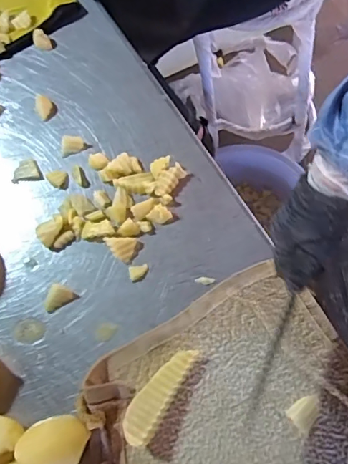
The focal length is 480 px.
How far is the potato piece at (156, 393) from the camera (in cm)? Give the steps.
Endpoints: (186, 350), (130, 446)
True span: about 11.8 cm
Span in the image = sqrt((186 - 130)^2 + (446 - 350)^2) = 111 px
Depth = focal length * true span / span in the image = 480 * 11.8 / 111 = 51.0 cm
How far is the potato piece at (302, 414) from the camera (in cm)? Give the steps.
Endpoints: (291, 422), (319, 399)
True span: about 3.8 cm
Span in the image = sqrt((319 - 291)^2 + (422 - 399)^2) = 36 px
Depth = focal length * true span / span in the image = 480 * 3.8 / 36 = 50.7 cm
